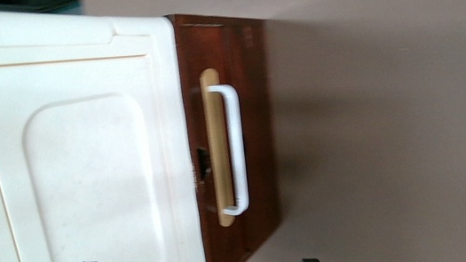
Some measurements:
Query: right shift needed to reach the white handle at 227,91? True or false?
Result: true
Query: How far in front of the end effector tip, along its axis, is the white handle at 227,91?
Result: 26.2 centimeters along the approach axis.
